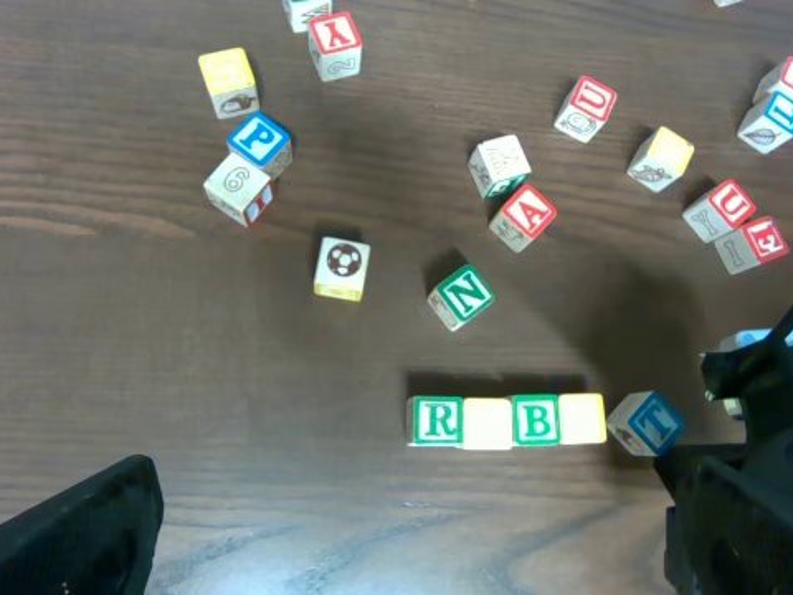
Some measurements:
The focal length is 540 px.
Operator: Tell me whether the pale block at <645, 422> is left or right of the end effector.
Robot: right
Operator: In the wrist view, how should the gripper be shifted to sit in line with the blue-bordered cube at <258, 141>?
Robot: 0.099 metres to the left; 0.012 metres up
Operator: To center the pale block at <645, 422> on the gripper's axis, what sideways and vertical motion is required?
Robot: 0.142 metres to the right; 0.141 metres down
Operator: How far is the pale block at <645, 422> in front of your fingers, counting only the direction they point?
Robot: 0.191 metres
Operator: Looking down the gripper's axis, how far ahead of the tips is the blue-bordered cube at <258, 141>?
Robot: 0.277 metres
